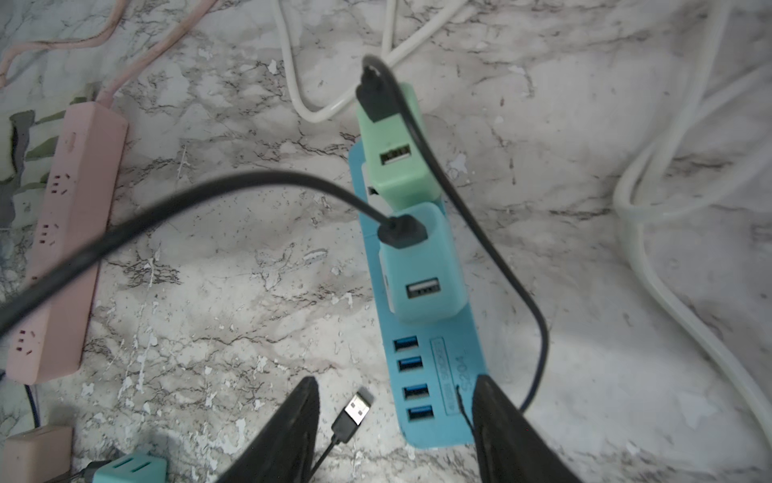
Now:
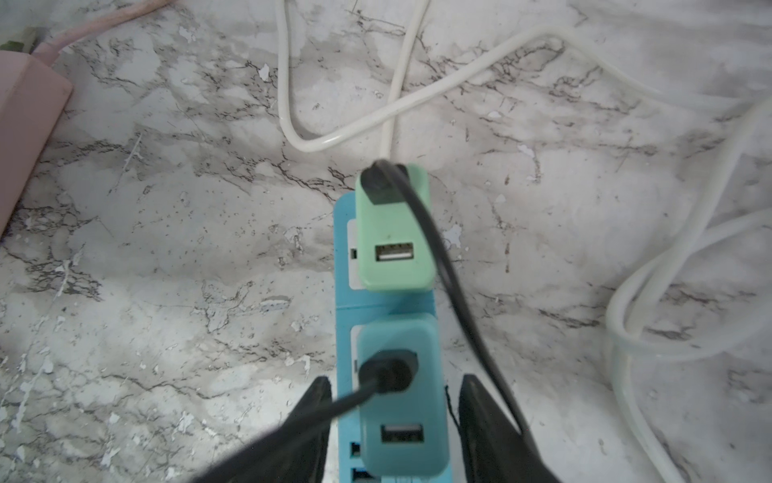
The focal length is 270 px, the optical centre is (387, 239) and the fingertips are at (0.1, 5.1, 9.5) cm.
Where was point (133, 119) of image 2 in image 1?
[177, 135]
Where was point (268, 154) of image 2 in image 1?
[288, 135]
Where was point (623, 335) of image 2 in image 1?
[629, 208]
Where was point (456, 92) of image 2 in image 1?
[442, 35]
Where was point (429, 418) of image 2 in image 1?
[442, 271]
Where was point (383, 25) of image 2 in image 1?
out of view
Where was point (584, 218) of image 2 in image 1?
[582, 118]
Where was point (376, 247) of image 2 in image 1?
[381, 155]
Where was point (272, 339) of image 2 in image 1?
[317, 285]
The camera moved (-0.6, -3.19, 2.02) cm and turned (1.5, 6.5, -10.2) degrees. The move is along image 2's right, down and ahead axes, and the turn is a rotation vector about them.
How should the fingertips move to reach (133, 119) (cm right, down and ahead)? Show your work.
Same point in image 1: (177, 135)
Lens distortion: small
Without the rotation = (177, 135) rotated by (-1.5, -6.5, 10.2) degrees = (150, 92)
Disparity in y = 92 - 119 = -27 px
Pixels from centre = 92 - 239 = -147 px
Depth = (focal length · move down - pixels from centre · move ahead) / disparity = (270 · (-3.19) - (-147) · 2.02) / (-27) = (-861.3 - (-296.94)) / (-27) = -564.36 / (-27) = 20.9 cm
Right of the camera ≈ -19.8 cm
Down from the camera ≈ -8.7 cm
From the fingertips = (right, down, depth) - fingertips = (-19.8, -8.7, 20.9) - (0.1, 5.1, 9.5) = (-19.9, -13.8, 11.4) cm
Would the fingertips close on that exact spot? no
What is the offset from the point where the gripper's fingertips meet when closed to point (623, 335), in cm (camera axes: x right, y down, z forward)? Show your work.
Same point in image 1: (629, 208)
Lens distortion: small, but non-square pixels can throw off triangulation
Depth ≈ 13.5 cm
Right of the camera ≈ 11.8 cm
Down from the camera ≈ 4.5 cm
From the fingertips = (right, down, depth) - fingertips = (11.8, 4.5, 13.5) - (0.1, 5.1, 9.5) = (11.7, -0.6, 4.0) cm
Would the fingertips close on that exact spot? no
